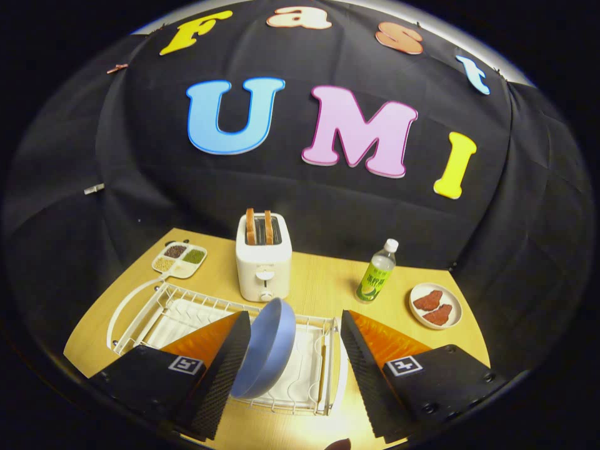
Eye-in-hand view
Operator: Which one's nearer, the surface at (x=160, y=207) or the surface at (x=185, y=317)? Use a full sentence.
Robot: Comparing how far the surface at (x=160, y=207) and the surface at (x=185, y=317) are from the camera, the nearer is the surface at (x=185, y=317).
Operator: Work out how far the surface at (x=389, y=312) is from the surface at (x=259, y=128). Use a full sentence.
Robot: As the crow flies, the surface at (x=389, y=312) to the surface at (x=259, y=128) is 706 mm.
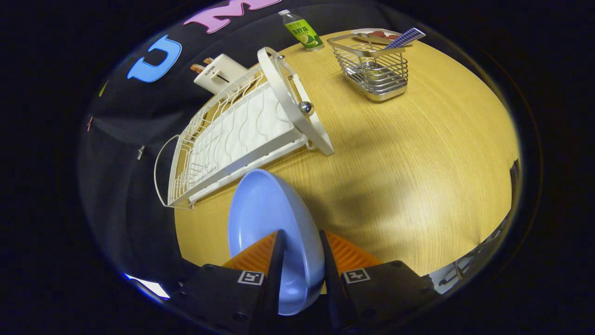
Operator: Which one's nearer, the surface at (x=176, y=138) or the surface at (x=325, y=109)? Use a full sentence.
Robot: Comparing how far the surface at (x=176, y=138) and the surface at (x=325, y=109) are from the camera, the nearer is the surface at (x=325, y=109).
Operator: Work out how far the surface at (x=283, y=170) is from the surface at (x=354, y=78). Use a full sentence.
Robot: As the crow flies, the surface at (x=283, y=170) to the surface at (x=354, y=78) is 192 mm.
